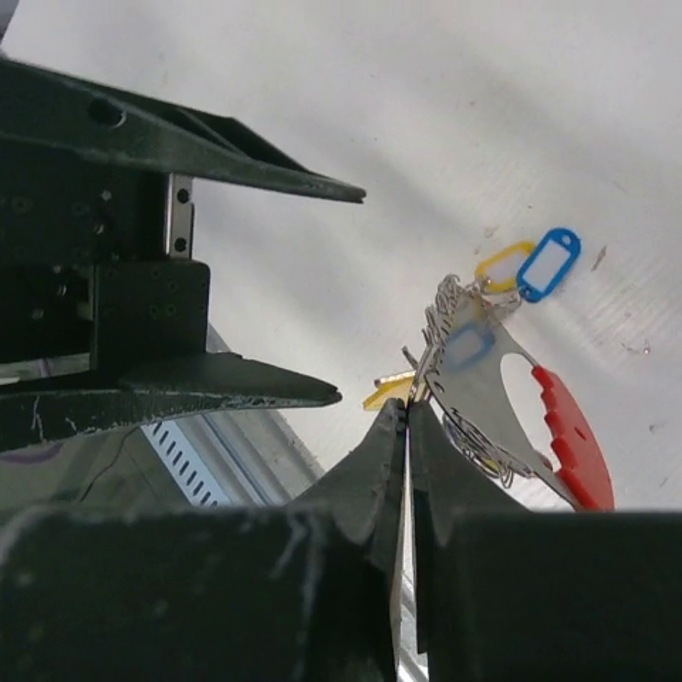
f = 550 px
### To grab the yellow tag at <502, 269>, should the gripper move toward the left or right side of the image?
Right.

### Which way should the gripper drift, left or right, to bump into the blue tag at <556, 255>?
Right.

